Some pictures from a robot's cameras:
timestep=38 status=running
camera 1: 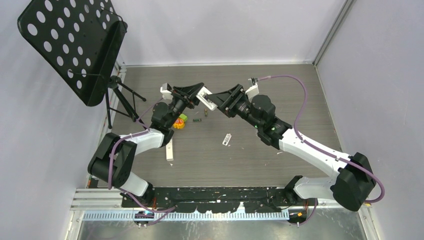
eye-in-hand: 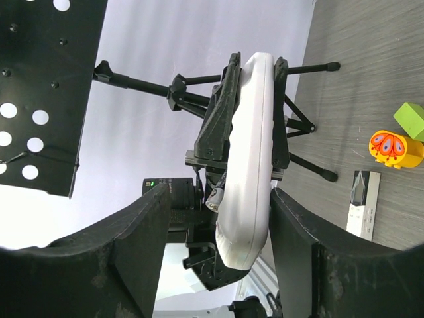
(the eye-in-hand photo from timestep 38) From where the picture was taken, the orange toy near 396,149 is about three hundred fifty-eight millimetres away.
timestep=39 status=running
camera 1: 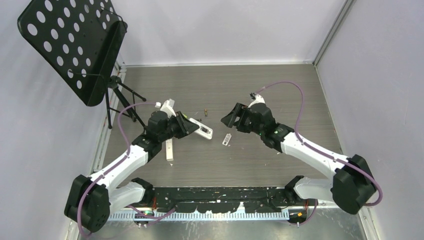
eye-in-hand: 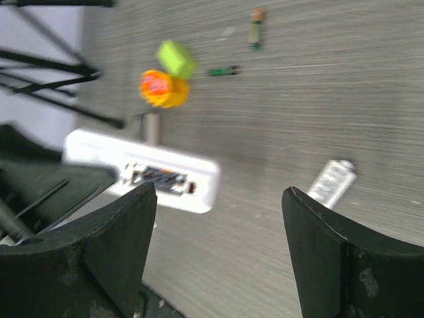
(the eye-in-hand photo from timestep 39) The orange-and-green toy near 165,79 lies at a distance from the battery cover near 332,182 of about two hundred thirty-six millimetres.
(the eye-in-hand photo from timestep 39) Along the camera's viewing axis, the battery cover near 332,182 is two hundred forty-eight millimetres out.
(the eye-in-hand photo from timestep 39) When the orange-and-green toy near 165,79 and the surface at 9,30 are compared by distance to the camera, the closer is the orange-and-green toy near 165,79.
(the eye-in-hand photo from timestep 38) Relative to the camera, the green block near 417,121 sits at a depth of three hundred forty-two millimetres.
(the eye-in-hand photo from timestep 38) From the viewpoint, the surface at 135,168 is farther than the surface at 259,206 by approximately six hundred seven millimetres.
